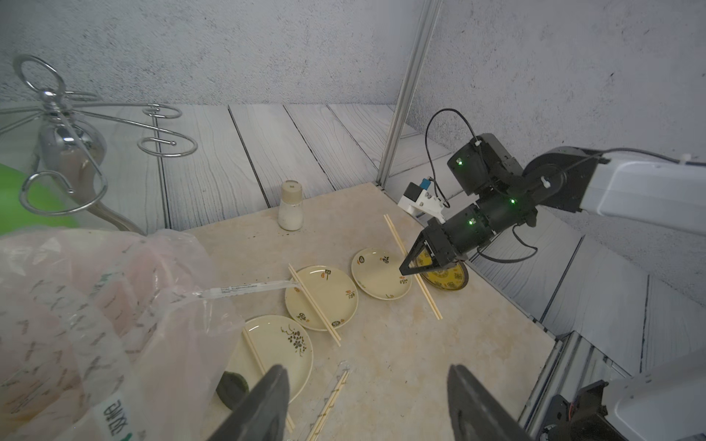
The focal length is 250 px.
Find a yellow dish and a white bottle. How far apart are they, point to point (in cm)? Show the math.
Yellow dish: pixel (378, 278), depth ≈ 59.3 cm
White bottle: pixel (290, 216), depth ≈ 61.0 cm
Difference across the image ≈ 25.7 cm
Depth difference = 61.0 - 59.3 = 1.7 cm
Distance = sqrt(difference across the image^2 + depth difference^2) = sqrt(25.7^2 + 1.7^2) = 25.8 cm
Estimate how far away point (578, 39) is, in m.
0.482
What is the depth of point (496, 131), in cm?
63.6
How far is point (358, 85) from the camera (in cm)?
66.6
